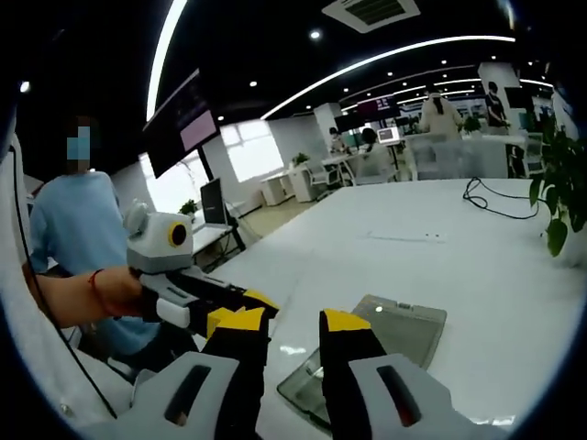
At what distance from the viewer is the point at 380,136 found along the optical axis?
2391mm

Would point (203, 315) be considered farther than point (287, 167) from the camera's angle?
No

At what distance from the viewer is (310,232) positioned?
77.8 centimetres

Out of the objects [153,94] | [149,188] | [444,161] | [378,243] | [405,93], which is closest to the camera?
[378,243]

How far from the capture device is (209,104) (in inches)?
25.26

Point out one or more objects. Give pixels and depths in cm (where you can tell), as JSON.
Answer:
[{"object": "box", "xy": [403, 331], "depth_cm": 23.2}, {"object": "seated person", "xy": [77, 229]}]

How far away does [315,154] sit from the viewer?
242.67 inches

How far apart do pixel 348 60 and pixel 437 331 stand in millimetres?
4401

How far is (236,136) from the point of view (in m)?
4.945

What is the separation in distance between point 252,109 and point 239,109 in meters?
0.452

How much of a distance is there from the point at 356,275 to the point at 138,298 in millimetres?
432

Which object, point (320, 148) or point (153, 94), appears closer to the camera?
point (153, 94)

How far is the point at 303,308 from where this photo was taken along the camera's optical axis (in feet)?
1.313

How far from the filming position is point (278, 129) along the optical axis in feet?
18.393

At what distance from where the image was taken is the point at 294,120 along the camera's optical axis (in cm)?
587.7

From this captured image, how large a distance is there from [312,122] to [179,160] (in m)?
6.341

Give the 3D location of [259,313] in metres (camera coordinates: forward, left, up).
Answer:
(0.089, 0.018, -0.045)

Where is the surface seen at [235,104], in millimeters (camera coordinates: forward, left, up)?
(4062, 1492, 3035)
